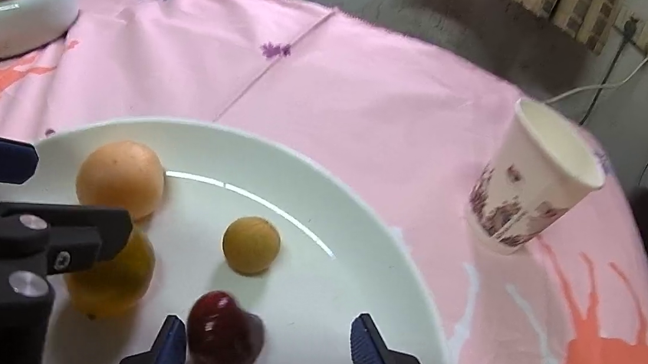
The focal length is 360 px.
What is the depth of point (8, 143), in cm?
11.8
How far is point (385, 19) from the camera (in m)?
0.754
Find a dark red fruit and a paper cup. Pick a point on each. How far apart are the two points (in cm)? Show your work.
Dark red fruit: at (224, 336), depth ≈ 12.5 cm
Paper cup: at (542, 169), depth ≈ 14.9 cm
Offset across the image ≈ 17.3 cm
Depth offset = 14.9 − 12.5 = 2.4 cm
Straight-line distance = √(offset across the image² + depth offset²) = √(17.3² + 2.4²) = 17.5 cm
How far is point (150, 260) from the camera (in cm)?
14.0
